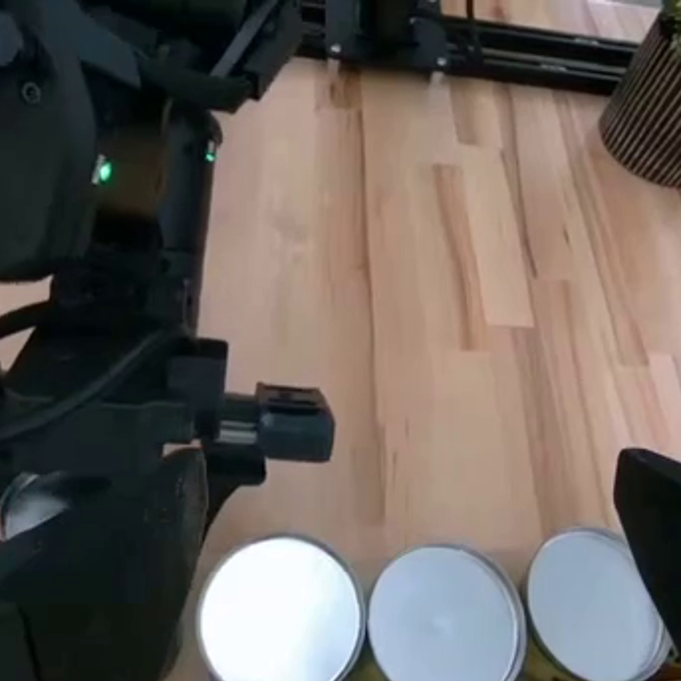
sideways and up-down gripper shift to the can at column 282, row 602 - 4.3 cm to the left, 12.7 cm down
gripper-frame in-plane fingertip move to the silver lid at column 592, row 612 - 9.1 cm to the right, 14.7 cm down
